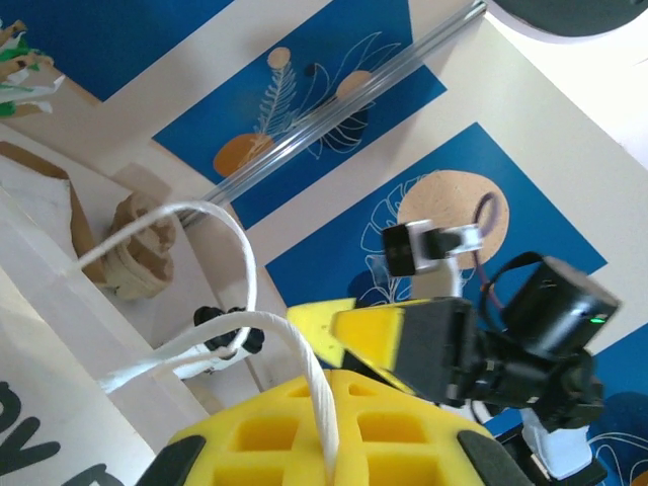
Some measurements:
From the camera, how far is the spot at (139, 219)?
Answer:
652 mm.
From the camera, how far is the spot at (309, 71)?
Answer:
882 mm.
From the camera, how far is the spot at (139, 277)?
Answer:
578 mm.
